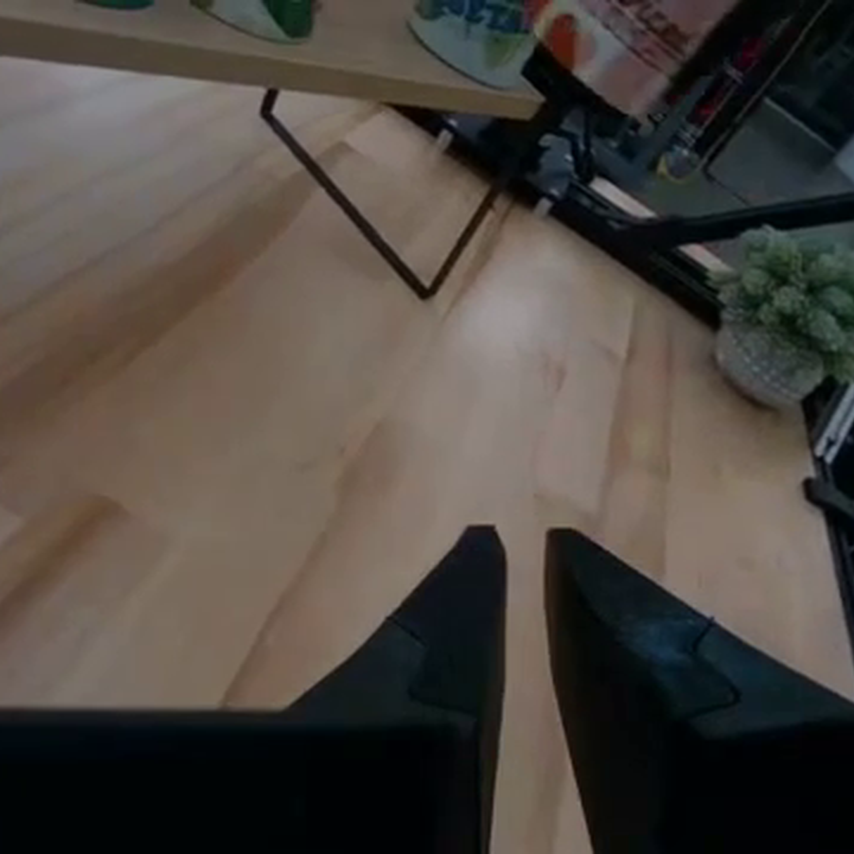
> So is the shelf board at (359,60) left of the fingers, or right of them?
Left
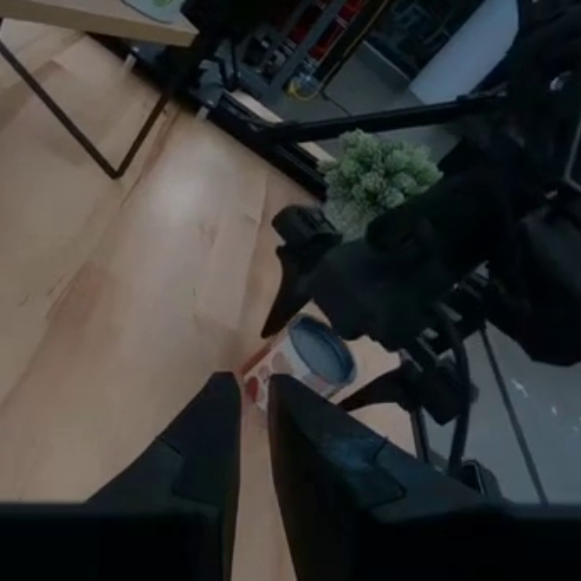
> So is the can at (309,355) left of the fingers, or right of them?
Right
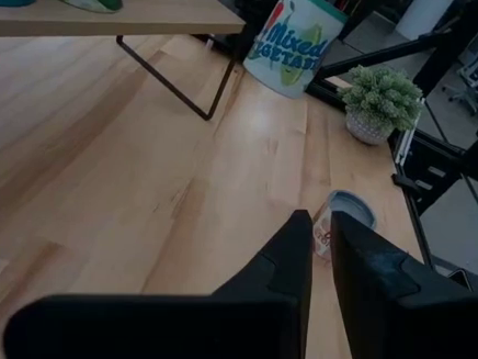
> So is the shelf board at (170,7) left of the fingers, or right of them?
Left
